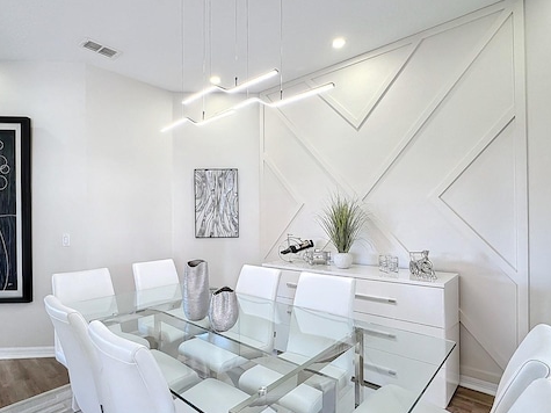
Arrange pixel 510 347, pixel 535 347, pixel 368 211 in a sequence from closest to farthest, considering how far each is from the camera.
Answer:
pixel 535 347
pixel 510 347
pixel 368 211

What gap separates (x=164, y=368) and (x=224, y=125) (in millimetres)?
3102

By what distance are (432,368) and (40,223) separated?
3.73 metres

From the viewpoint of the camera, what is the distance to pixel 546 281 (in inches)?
89.8

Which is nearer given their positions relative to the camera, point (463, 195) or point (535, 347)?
point (535, 347)

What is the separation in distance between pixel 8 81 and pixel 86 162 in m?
1.09

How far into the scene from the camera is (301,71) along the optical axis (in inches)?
147

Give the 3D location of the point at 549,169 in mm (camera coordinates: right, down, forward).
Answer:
(1882, -247, 2293)

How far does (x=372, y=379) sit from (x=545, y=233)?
1.67m

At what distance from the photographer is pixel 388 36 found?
3045 millimetres

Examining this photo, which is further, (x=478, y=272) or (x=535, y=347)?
(x=478, y=272)

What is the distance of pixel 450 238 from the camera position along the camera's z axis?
9.24 feet

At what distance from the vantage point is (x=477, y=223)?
2684mm

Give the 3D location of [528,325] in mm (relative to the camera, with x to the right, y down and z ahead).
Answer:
(1858, 877, 2403)

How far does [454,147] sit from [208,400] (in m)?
2.63

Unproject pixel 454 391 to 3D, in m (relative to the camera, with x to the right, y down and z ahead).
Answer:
(1.41, 1.46, 2.56)

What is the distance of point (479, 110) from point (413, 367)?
6.93ft

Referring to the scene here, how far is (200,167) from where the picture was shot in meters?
4.22

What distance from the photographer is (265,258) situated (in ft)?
13.6

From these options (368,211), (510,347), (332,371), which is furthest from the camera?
(368,211)

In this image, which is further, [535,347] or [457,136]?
[457,136]

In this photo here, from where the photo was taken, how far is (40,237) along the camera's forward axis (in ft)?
11.2

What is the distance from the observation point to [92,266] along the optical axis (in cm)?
351
